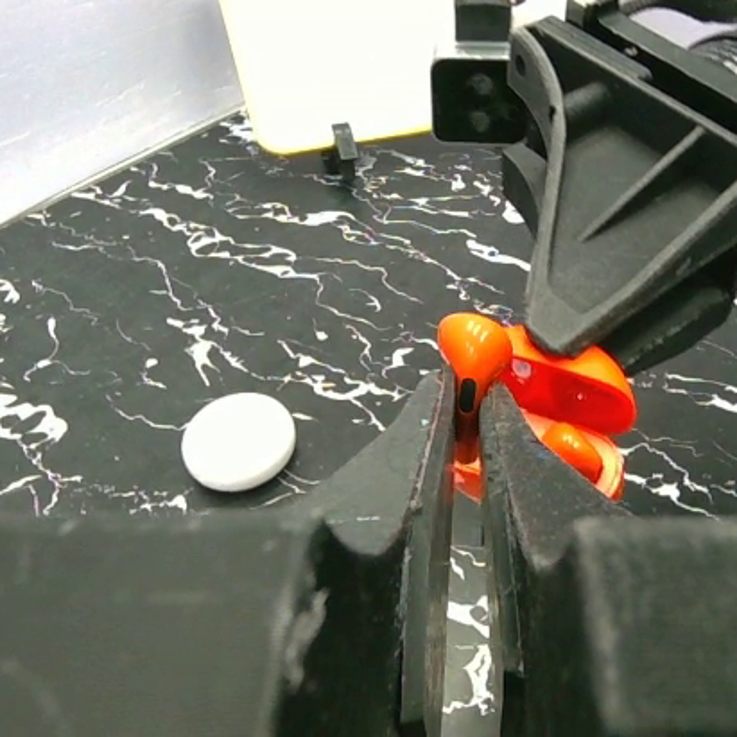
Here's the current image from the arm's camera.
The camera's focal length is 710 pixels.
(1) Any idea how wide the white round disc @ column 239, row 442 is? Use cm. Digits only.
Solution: 5.0
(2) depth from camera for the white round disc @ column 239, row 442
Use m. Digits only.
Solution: 0.312
